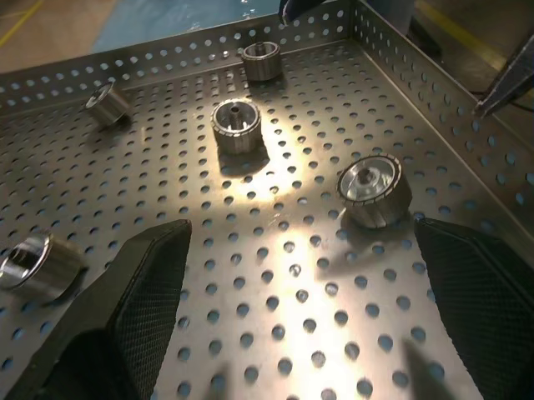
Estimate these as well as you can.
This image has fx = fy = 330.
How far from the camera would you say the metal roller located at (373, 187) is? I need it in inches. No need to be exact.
7 in
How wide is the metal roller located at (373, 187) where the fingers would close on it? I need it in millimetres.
35 mm
